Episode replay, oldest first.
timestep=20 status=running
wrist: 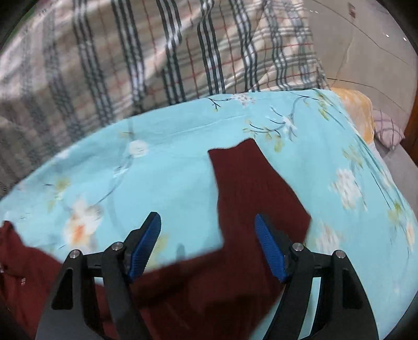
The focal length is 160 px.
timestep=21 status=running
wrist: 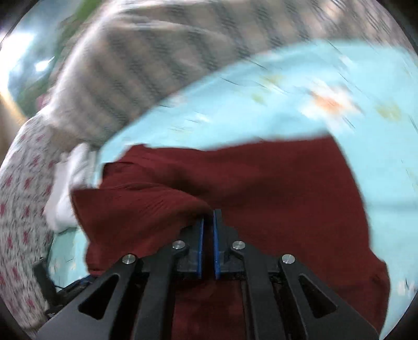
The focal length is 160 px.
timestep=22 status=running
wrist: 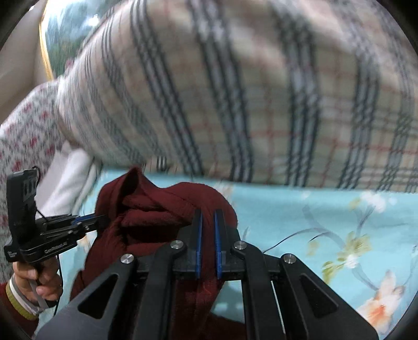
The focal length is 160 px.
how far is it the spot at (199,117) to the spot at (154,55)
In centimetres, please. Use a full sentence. Between the spot at (199,117) and the spot at (154,55), the distance is 10.1cm.
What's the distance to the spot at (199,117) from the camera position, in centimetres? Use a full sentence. The spot at (199,117) appears at a camera distance of 19.5cm.
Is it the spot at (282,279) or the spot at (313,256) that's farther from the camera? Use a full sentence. For the spot at (282,279) versus the spot at (313,256), the deeper object is the spot at (313,256).
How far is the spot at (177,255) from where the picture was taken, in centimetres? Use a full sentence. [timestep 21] The estimated depth of the spot at (177,255) from the camera is 7.3cm.
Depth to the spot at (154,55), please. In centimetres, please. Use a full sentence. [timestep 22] The spot at (154,55) is at a depth of 15.0cm.
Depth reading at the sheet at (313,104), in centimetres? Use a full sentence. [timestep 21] Judging by eye, the sheet at (313,104) is 18.2cm from the camera.
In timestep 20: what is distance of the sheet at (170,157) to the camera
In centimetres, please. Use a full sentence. The image puts the sheet at (170,157) at a depth of 18.8cm.
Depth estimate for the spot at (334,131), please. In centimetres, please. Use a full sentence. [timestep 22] The spot at (334,131) appears at a camera distance of 13.4cm.
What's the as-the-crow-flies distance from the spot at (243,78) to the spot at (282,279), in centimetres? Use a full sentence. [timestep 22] The straight-line distance between the spot at (243,78) and the spot at (282,279) is 16.8cm.
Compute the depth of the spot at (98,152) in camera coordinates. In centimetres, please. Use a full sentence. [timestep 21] The camera is separated from the spot at (98,152) by 50.0cm.
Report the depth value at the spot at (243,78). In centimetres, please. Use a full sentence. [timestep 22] The spot at (243,78) has a depth from the camera of 14.1cm.
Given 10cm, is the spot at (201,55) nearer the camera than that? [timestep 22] no
